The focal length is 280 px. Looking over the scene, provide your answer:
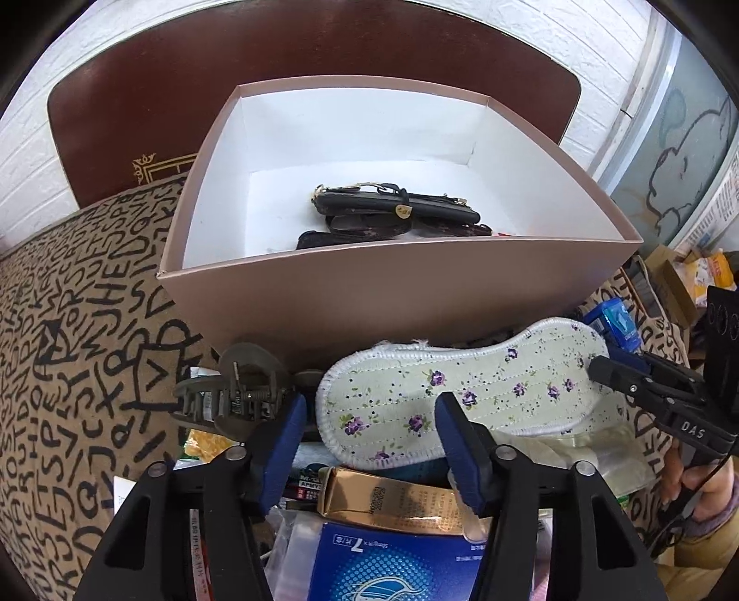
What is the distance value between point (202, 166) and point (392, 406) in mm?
158

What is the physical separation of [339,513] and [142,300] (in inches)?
9.06

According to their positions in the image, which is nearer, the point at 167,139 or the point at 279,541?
the point at 279,541

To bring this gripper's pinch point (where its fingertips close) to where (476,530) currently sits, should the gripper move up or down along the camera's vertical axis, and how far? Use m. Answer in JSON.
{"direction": "down", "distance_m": 0.059}

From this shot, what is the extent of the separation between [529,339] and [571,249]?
0.210 ft

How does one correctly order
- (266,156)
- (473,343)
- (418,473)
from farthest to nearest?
(266,156), (473,343), (418,473)

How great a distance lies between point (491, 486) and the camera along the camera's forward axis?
0.203 feet

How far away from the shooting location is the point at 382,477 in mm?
110

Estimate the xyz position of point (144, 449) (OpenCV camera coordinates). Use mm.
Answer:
(-153, 84, 133)

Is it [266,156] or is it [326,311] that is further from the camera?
[266,156]

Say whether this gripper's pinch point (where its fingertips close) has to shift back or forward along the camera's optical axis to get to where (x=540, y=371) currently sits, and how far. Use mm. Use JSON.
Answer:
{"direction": "forward", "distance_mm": 21}

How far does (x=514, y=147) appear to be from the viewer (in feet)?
0.825

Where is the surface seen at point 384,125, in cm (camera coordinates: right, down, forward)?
(1.6, -23.8, 27.7)

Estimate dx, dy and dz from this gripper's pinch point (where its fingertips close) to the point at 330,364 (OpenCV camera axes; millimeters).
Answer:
(-24, -11, 42)

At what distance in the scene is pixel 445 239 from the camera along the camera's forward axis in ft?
0.308

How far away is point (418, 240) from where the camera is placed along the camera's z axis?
9.2 cm

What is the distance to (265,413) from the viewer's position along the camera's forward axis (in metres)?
0.112

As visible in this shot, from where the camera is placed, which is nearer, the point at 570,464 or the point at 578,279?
the point at 570,464

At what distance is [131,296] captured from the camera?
189 millimetres

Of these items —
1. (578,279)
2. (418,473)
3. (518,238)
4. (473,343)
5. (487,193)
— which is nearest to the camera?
(518,238)

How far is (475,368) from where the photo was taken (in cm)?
14.5

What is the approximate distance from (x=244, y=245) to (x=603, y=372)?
308 millimetres

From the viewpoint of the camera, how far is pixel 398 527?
0.099 m

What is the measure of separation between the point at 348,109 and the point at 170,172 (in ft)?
0.926

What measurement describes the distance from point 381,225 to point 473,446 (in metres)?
0.196

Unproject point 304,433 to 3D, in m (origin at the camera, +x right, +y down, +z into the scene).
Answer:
(-0.033, 0.053, 0.130)

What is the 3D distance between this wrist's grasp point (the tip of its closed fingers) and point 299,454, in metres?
0.049
